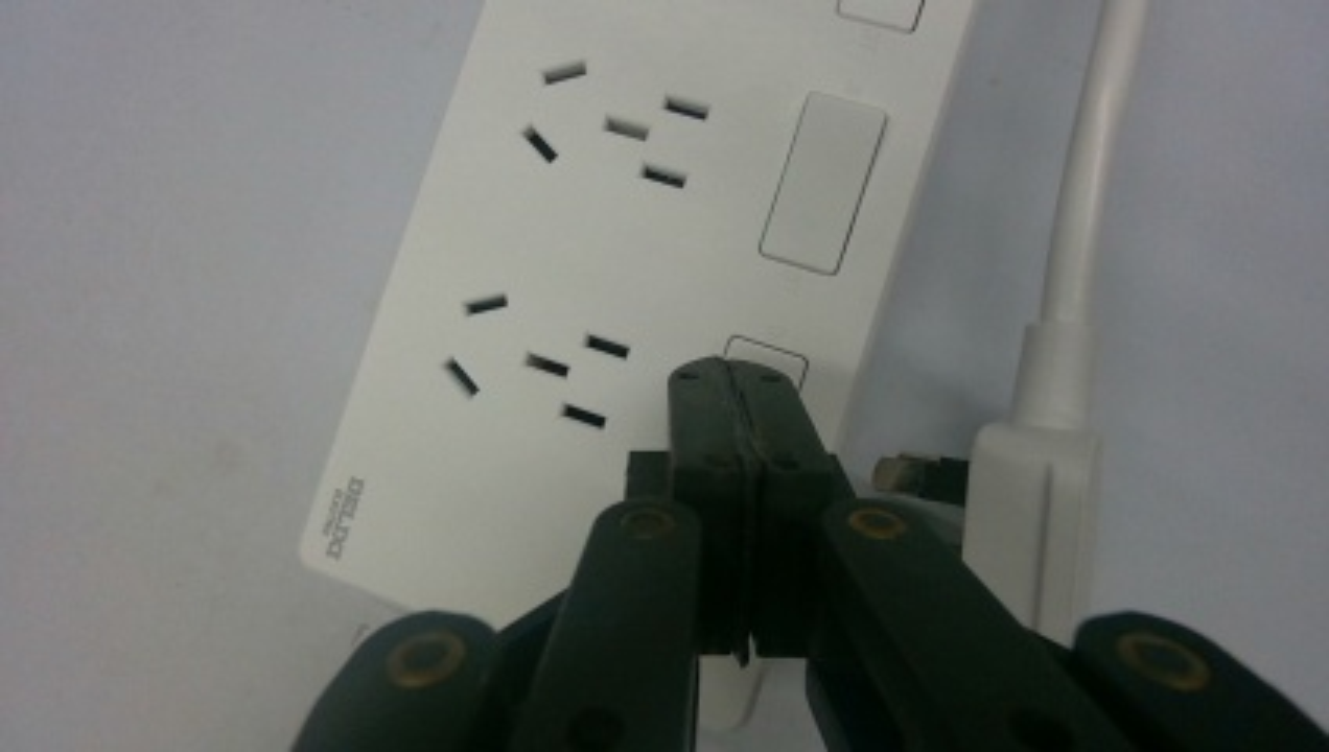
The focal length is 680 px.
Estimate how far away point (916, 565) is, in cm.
6.4
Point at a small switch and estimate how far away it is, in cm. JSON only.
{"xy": [841, 126], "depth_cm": 11.5}
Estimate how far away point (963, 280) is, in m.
0.136
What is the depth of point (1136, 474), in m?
0.129
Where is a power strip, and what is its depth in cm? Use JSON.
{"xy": [672, 186], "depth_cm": 12.1}
